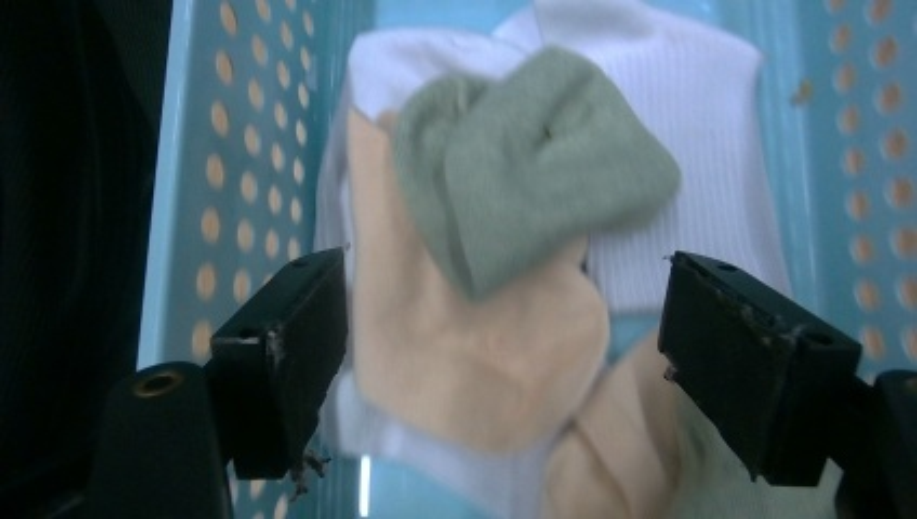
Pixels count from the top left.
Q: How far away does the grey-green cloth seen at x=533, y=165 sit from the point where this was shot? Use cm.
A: ~15.1 cm.
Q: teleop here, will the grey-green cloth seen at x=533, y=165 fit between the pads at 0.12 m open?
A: Yes.
